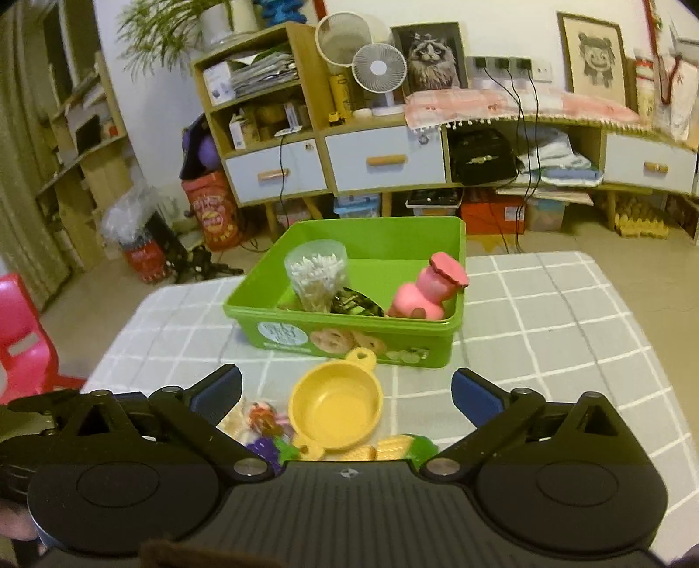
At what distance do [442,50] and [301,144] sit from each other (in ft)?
2.048

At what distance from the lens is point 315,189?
1.074 metres

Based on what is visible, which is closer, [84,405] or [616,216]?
[84,405]

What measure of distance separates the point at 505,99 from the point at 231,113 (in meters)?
0.939

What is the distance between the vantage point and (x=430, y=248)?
1.438 feet

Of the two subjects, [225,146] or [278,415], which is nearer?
[278,415]

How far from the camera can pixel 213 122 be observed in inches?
38.28

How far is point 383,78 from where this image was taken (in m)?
0.911

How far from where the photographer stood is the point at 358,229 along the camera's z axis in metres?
0.456

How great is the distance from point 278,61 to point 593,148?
3.387 feet

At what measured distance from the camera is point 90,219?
1678 millimetres

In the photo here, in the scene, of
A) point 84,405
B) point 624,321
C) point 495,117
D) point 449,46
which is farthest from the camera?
point 449,46

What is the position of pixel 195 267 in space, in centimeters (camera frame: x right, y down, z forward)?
(-53.5, -10.0, 105.7)

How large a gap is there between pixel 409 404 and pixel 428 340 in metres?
0.060

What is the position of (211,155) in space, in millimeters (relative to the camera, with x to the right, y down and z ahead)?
(-523, -535, 1087)

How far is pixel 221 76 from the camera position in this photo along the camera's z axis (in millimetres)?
869

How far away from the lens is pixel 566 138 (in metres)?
0.795
